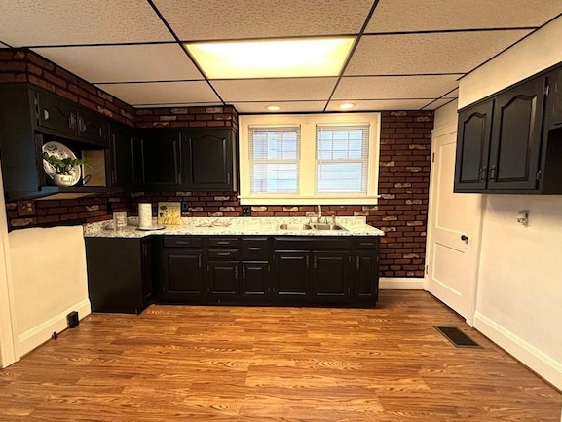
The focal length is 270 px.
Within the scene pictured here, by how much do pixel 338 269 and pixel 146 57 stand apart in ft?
8.80

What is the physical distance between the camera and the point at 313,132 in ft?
11.9

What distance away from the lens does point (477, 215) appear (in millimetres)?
2683

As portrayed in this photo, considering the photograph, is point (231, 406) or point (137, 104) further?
point (137, 104)

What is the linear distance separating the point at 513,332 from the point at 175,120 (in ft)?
13.2

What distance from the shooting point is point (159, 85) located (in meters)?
2.62

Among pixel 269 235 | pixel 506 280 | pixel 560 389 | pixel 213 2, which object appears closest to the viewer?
pixel 213 2

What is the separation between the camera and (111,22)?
162 centimetres

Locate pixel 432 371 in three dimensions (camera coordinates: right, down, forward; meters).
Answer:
(1.14, 1.21, 2.06)

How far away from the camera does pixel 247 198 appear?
3671 millimetres

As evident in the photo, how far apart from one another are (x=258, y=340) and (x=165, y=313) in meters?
1.20

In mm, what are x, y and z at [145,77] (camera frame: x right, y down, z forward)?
(-1219, -1197, 2427)

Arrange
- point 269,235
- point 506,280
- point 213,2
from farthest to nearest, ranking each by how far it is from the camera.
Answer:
point 269,235, point 506,280, point 213,2

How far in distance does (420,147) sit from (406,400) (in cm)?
293

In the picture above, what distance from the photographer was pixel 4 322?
2018 millimetres

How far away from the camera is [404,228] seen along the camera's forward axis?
146 inches

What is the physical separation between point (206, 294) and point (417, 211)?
2912 mm

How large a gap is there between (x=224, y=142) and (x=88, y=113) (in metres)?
1.38

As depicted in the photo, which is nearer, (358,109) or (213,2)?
(213,2)

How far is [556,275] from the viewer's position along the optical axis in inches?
75.3

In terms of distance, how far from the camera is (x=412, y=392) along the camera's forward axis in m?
1.85

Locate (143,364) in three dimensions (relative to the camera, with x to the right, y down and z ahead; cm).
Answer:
(-108, 120, 210)

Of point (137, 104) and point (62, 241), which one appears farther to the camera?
point (137, 104)
